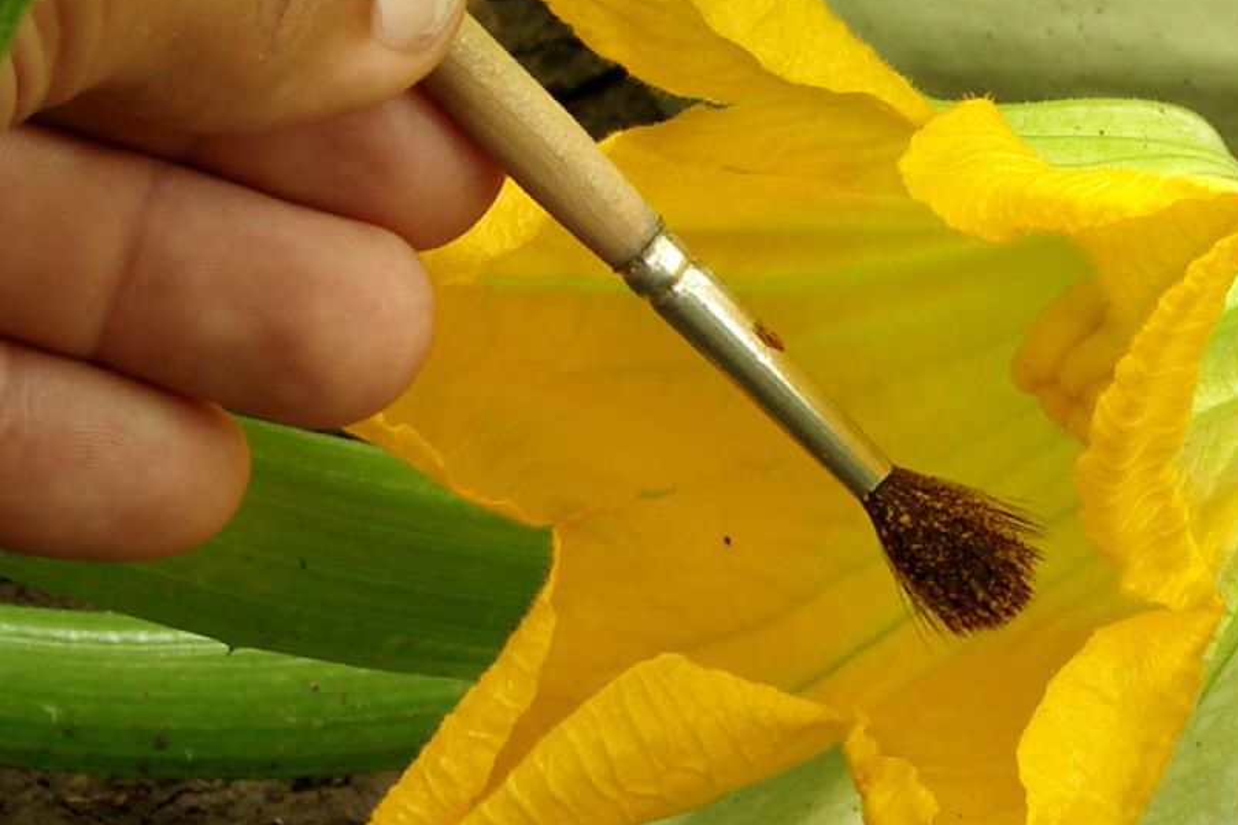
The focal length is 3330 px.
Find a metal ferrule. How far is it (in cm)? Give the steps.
Position in the image: (753, 360)
Endpoints: (643, 252), (876, 483)
Apparent size = sqrt((876 - 643)^2 + (483 - 252)^2) = 328 px
Real size: about 3.1 cm
Distance = focal length * real size / apparent size = 3330 * 3.1 / 328 = 31.5 cm
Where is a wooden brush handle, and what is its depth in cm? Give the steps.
Position in the image: (541, 145)
Endpoints: (450, 47), (640, 252)
Apparent size = sqrt((640 - 450)^2 + (252 - 47)^2) = 280 px
Real size: about 2.5 cm
Distance = focal length * real size / apparent size = 3330 * 2.5 / 280 = 29.7 cm
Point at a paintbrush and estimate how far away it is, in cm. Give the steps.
Position in the image: (654, 264)
Endpoints: (450, 54), (1013, 614)
Apparent size = sqrt((1013 - 450)^2 + (614 - 54)^2) = 794 px
Real size: about 7.4 cm
Distance = focal length * real size / apparent size = 3330 * 7.4 / 794 = 31.0 cm
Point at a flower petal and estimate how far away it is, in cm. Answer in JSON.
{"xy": [544, 821], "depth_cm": 30.9}
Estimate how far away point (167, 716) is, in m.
0.444
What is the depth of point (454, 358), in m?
0.343
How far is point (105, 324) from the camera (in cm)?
31.1
